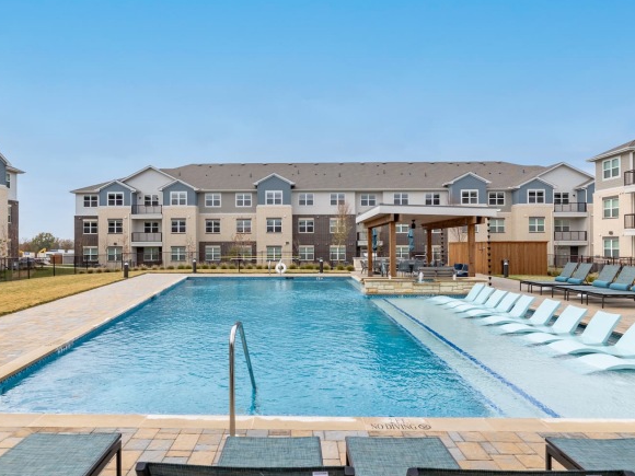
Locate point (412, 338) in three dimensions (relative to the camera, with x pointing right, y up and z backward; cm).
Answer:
(237, -256, -1205)

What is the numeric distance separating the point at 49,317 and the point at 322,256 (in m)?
34.4

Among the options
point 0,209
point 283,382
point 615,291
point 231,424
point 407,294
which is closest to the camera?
point 231,424

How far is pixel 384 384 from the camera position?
332 inches

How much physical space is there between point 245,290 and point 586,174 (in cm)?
3919

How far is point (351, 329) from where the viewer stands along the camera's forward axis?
43.9ft

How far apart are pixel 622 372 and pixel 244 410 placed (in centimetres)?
664

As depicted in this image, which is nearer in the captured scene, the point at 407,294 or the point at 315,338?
the point at 315,338

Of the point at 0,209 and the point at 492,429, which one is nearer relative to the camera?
the point at 492,429

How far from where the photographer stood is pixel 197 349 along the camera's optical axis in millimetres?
10802

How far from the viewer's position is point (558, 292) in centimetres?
2033

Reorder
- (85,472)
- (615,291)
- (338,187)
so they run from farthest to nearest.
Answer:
(338,187) → (615,291) → (85,472)

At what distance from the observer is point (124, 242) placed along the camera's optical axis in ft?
147

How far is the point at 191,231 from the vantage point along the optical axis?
149ft

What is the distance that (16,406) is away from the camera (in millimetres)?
6731

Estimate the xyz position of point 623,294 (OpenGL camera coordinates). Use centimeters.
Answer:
(972, -183, -1572)

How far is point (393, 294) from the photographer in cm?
2075

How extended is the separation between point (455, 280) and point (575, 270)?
4892 millimetres

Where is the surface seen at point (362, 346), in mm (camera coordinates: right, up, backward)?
(1072, -2617, -11359)

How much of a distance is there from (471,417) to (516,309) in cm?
852

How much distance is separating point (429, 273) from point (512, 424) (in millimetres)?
15978

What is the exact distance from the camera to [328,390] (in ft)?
26.4

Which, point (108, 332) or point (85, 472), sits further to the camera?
point (108, 332)
